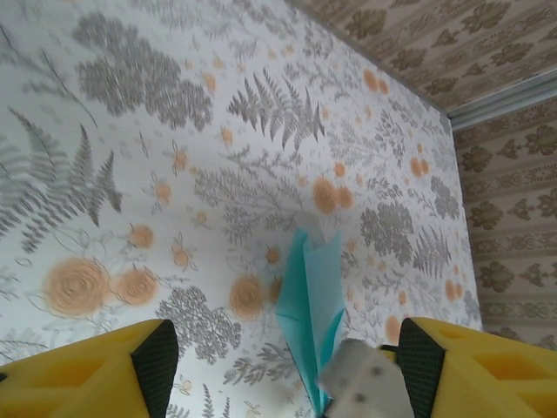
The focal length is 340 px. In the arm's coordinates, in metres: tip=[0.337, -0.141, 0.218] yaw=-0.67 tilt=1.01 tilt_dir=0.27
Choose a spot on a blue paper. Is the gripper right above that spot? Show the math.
Blue paper: at (310, 304)
Spot straight below the gripper: (92, 323)
Gap right in the picture ≈ 0.209 m
Gap up in the picture ≈ 0.014 m
Picture right, in the arm's axes = (cos(yaw), sin(yaw)) = (cos(-0.67), sin(-0.67)) = (0.784, -0.621)
Picture up, in the arm's axes = (-sin(yaw), cos(yaw)) = (0.621, 0.784)
Move = gap right · picture right + gap up · picture up = 0.209 · (0.784, -0.621) + 0.014 · (0.621, 0.784) = (0.173, -0.119) m
New position = tip + move = (0.337, -0.141) + (0.173, -0.119) = (0.510, -0.260) m
Distance to move = √(0.173² + (-0.119)²) = 0.210 m
Lined up (within 0.02 m)? 0.210 ≥ 0.02, so no
